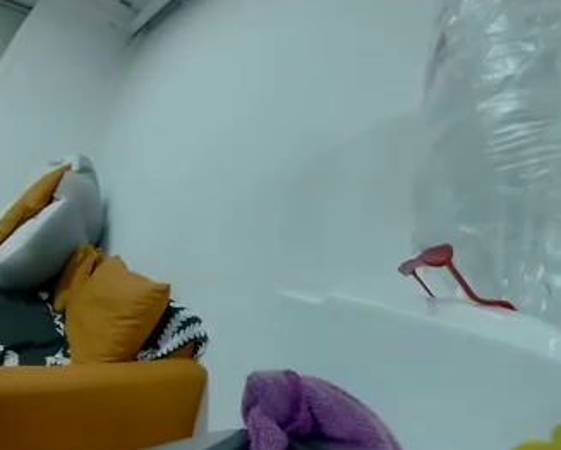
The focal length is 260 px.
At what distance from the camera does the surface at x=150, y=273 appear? It's about 91.1 centimetres away.
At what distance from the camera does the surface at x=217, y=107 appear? It's about 98.2 centimetres away.
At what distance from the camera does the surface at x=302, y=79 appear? It's about 76.9 centimetres away.
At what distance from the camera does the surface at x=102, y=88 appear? It's about 204.5 centimetres away.
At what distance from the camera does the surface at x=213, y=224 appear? It's about 77.7 centimetres away.
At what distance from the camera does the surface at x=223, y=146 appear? It's about 86.8 centimetres away.
